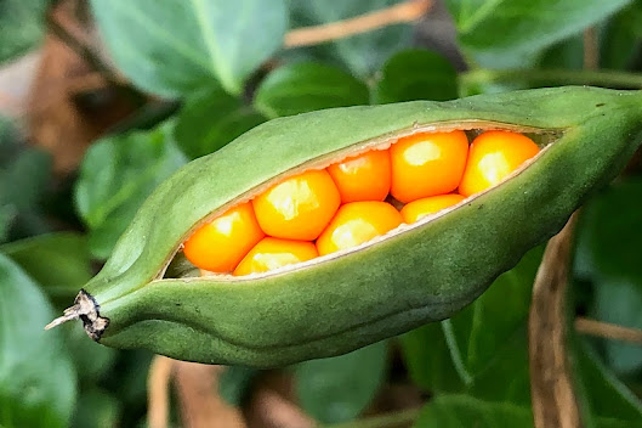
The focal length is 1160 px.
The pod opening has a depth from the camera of 11.1 centimeters.
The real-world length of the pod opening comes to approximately 3.9 centimeters.
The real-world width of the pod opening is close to 0.9 centimeters.
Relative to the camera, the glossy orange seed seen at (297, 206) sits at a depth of 10.7 centimeters.
